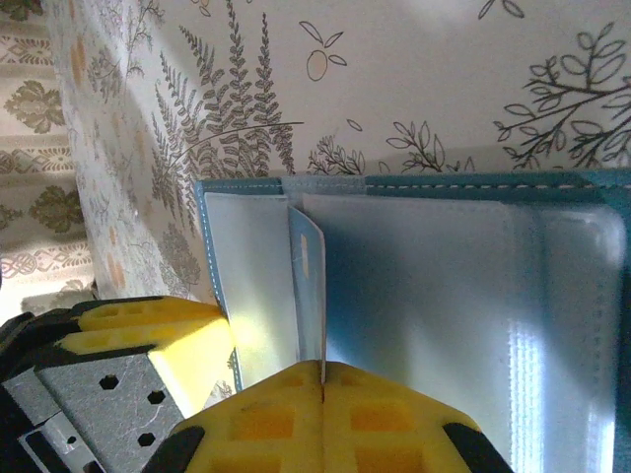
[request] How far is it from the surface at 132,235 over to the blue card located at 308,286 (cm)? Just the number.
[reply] 23.5
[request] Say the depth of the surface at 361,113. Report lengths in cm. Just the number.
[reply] 9.4
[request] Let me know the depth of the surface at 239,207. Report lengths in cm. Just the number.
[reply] 14.4
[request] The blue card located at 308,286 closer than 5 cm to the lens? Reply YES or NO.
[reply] NO
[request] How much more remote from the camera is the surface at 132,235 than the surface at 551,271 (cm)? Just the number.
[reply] 24.1
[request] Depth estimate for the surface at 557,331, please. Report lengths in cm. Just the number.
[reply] 6.6
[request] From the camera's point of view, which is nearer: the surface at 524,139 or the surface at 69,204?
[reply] surface at 524,139
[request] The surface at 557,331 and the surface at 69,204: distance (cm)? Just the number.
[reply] 64.1
